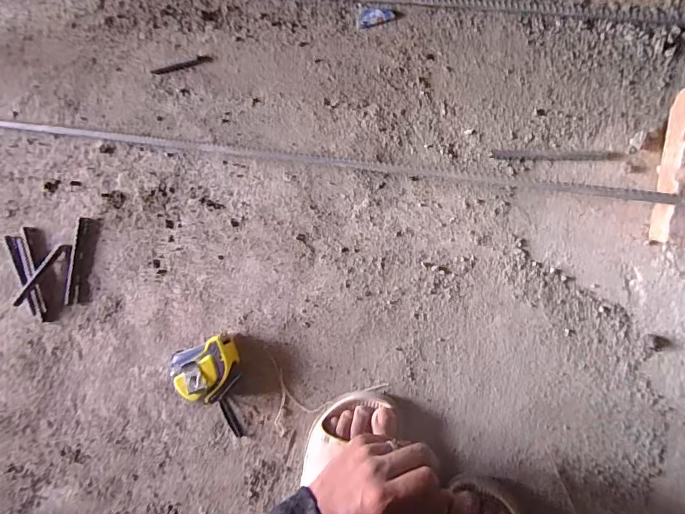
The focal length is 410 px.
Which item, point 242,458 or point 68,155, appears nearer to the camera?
point 242,458

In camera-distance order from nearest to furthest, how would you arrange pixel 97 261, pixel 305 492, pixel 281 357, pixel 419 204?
pixel 305 492, pixel 419 204, pixel 281 357, pixel 97 261

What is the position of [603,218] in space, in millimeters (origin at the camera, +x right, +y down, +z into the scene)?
(286, -42, 421)

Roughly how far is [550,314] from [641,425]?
0.474 ft

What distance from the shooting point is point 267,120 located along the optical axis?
0.515 meters

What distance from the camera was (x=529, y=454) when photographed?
0.450 m

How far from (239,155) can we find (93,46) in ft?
0.918

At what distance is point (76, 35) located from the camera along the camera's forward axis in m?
0.605

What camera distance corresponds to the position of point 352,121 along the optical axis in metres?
0.486

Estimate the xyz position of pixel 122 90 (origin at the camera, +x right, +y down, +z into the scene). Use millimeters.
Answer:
(-294, -227, 575)

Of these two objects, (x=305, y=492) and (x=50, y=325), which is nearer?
(x=305, y=492)

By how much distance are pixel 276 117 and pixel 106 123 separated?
25.2 centimetres

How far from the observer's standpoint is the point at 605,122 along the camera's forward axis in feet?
1.351

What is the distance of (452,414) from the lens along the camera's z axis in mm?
471

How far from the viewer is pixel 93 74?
23.36 inches

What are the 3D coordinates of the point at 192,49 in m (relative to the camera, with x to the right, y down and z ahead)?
(-0.195, -0.275, 0.545)

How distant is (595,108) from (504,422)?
1.183 feet

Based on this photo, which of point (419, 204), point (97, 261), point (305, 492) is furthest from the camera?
point (97, 261)

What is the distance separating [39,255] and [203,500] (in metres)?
0.398

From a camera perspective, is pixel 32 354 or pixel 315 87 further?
pixel 32 354

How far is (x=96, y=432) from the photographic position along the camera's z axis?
2.017 feet

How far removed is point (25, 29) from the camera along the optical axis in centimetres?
63.7

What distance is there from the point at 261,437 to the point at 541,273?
0.390m
